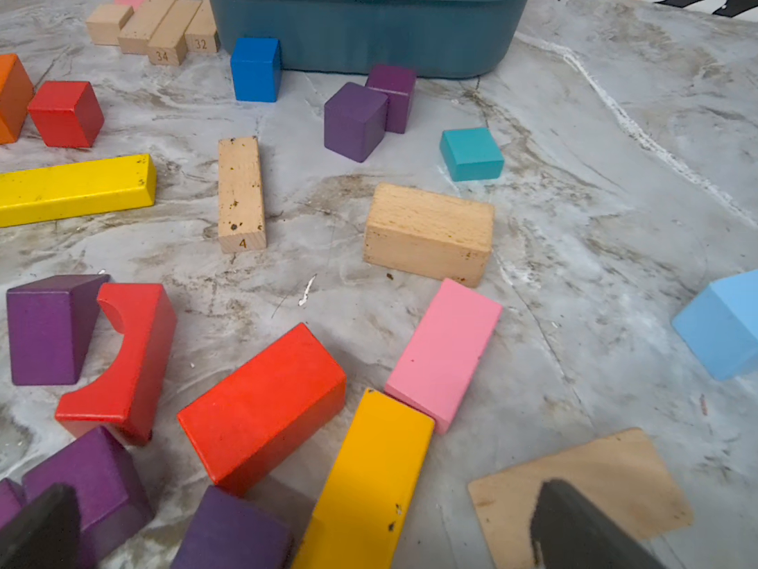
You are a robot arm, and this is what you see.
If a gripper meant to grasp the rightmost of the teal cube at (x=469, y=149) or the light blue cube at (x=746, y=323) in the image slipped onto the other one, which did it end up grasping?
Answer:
The teal cube.
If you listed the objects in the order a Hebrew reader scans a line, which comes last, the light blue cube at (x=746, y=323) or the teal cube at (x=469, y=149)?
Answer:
The teal cube.
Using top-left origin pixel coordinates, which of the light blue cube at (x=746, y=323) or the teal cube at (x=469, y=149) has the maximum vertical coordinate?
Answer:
The light blue cube.
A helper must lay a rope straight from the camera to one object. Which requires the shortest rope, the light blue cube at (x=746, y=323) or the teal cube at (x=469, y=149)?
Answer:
The light blue cube.
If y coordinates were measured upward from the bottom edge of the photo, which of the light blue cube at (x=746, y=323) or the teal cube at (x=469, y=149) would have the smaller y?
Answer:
The light blue cube.
